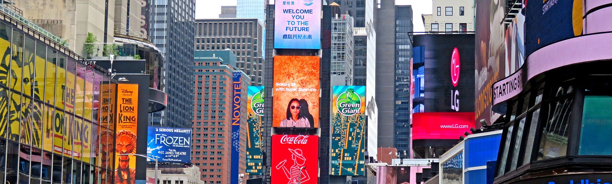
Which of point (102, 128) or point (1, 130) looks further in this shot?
point (102, 128)

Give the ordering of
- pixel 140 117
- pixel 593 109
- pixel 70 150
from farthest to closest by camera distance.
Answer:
1. pixel 140 117
2. pixel 70 150
3. pixel 593 109

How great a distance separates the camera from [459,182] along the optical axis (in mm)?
50406

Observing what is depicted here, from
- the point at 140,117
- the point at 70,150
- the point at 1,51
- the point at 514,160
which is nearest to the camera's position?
the point at 514,160

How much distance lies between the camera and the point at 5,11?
50156 millimetres

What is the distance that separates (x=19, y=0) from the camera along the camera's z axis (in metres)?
65.7

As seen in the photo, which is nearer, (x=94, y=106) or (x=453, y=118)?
(x=94, y=106)

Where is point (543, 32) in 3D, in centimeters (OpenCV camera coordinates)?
(439, -110, 1588)

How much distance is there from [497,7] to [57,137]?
2359cm

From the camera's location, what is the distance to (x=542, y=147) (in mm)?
14031

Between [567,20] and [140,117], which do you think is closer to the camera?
[567,20]

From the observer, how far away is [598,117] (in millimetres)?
12883

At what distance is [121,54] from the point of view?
72500mm

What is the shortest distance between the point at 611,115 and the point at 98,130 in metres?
43.5

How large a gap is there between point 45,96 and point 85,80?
22.0 feet

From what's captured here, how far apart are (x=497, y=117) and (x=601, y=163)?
27.0m

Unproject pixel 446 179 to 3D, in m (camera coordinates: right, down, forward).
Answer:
(9.22, 5.77, 56.62)

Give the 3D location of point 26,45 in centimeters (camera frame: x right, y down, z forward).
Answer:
(-1321, -218, 4062)

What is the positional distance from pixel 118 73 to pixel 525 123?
5634 centimetres

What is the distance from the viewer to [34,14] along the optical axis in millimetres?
65312

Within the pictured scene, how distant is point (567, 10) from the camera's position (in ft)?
48.9

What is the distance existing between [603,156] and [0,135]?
3093cm

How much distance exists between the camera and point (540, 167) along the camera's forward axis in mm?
13781
